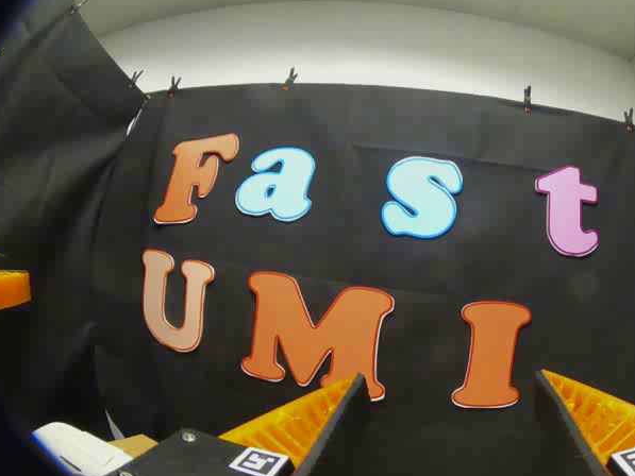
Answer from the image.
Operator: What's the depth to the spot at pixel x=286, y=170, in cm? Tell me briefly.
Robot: I'd estimate 92.9 centimeters.
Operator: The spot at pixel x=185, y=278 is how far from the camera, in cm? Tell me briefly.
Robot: Maybe 93.2 centimeters.
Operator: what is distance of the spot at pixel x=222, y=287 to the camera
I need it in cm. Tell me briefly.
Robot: Around 89.2 centimeters.
